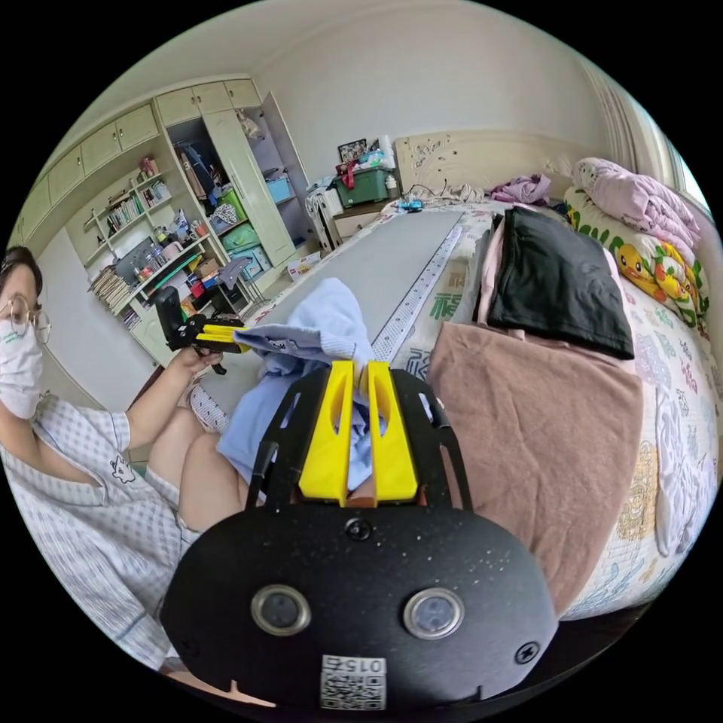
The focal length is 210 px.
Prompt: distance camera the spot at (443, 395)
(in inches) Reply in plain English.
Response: 11.4 inches from the camera.

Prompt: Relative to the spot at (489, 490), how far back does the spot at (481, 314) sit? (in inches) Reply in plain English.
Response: By about 6.8 inches.

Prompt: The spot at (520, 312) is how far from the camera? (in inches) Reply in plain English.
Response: Roughly 12.3 inches from the viewpoint.

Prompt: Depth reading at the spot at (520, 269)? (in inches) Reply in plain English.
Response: 13.2 inches, roughly.

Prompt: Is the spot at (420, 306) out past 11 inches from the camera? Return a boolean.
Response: True

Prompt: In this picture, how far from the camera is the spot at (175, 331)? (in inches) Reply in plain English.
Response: Depth: 13.2 inches.

